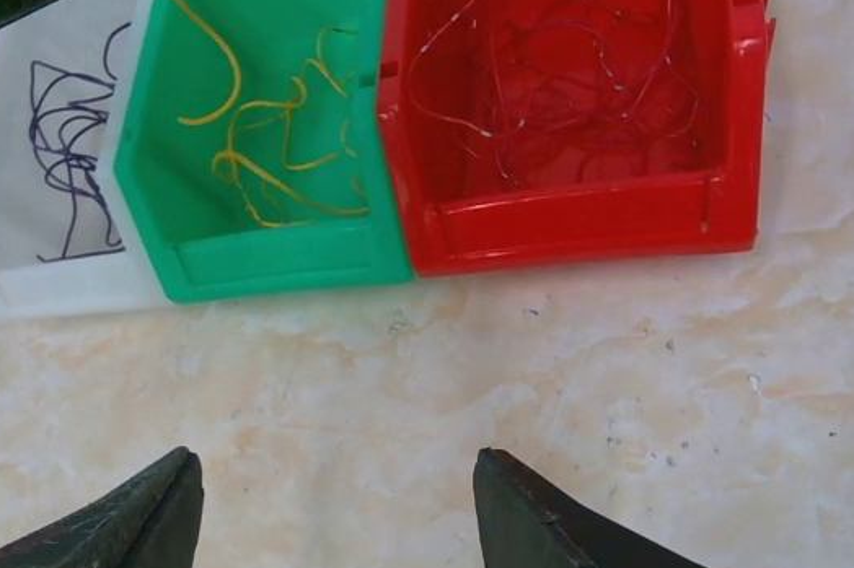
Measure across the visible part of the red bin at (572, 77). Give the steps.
Physical size ≈ 12.0 cm
Opposite edges: (380, 122), (761, 122)
Apparent size = 761 − 380 = 381 px
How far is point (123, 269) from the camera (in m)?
0.33
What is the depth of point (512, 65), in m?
0.32
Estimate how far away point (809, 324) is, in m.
0.24
